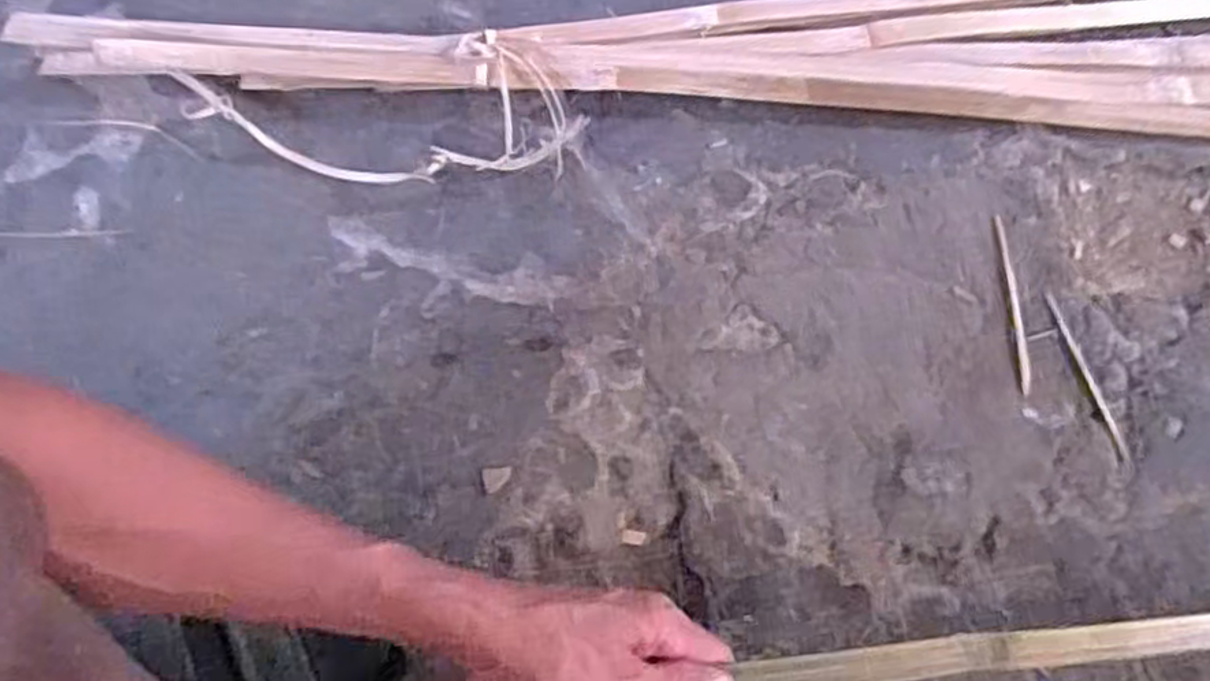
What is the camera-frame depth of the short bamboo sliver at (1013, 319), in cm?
62.1
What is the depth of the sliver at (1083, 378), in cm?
59.1
